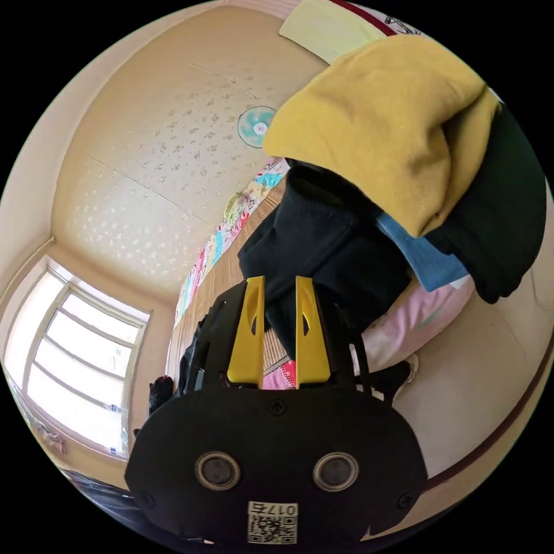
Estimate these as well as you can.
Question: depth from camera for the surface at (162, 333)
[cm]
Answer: Around 163.3 cm.

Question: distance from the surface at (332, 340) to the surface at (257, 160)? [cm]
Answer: Close to 168.5 cm.

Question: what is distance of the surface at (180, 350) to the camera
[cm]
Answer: I'd say 100.3 cm.

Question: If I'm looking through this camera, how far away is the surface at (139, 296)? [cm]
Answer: Around 165.0 cm.

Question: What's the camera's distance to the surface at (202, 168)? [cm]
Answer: 118.9 cm or so.

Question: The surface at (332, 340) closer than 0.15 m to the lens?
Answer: yes

